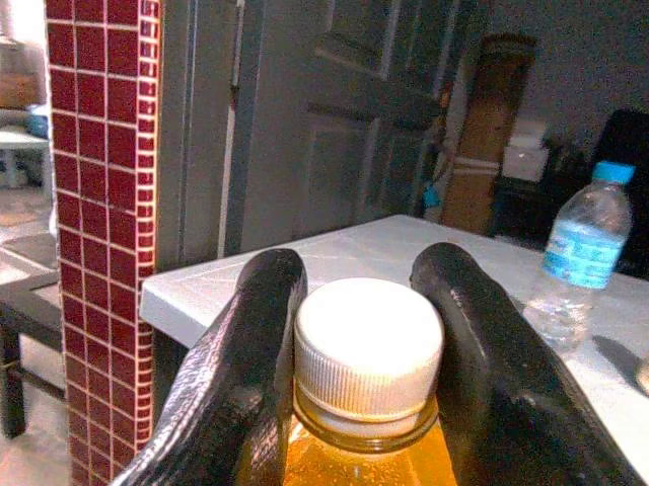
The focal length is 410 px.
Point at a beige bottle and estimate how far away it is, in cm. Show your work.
Pixel: (368, 334)
Edges: (295, 382), (435, 382)
Apparent size = 435 - 295 = 140 px
Actual size ≈ 2.4 cm
Depth = focal length * actual size / apparent size = 410 * 2.4 / 140 = 7.0 cm
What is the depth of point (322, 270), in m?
0.606
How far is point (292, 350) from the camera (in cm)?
7.3
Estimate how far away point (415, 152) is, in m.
1.082
